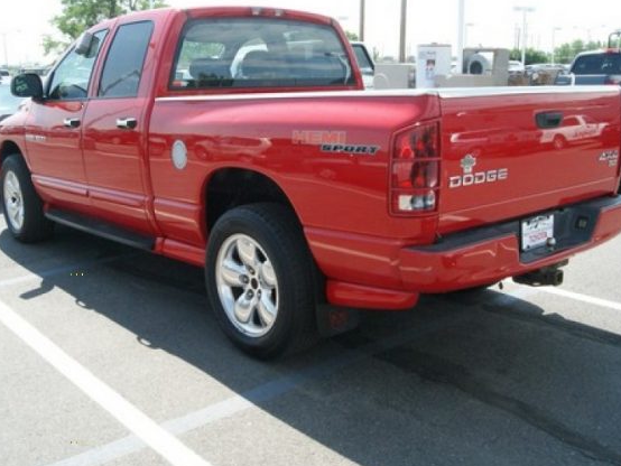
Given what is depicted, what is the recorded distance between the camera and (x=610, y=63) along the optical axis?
14353 mm

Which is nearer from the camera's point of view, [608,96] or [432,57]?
[608,96]

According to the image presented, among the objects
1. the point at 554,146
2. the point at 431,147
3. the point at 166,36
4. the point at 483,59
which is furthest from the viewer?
the point at 483,59

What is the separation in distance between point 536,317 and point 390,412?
172cm

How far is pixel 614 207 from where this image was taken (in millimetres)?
4202

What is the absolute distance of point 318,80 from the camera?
5435 mm

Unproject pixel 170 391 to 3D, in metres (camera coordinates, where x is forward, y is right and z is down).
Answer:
(3.82, -0.75, 0.85)

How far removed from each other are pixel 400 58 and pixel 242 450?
23066 millimetres

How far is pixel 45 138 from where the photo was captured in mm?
6110

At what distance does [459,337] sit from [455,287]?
1221 mm

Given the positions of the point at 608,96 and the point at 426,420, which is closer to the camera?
the point at 426,420

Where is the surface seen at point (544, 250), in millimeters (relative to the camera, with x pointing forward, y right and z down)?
(3808, 1235, 91)

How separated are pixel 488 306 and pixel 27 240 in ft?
14.7

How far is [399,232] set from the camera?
3.25 m

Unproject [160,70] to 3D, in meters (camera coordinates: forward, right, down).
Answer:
(4.73, -1.00, -1.09)

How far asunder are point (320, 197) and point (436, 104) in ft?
2.46

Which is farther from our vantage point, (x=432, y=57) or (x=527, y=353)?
(x=432, y=57)

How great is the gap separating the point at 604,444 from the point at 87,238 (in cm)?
547

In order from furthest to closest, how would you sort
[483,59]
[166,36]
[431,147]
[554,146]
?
[483,59]
[166,36]
[554,146]
[431,147]

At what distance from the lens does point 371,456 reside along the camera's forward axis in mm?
3156

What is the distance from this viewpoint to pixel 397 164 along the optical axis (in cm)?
318

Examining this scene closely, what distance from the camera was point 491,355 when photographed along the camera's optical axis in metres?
4.20

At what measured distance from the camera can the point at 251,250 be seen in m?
4.09
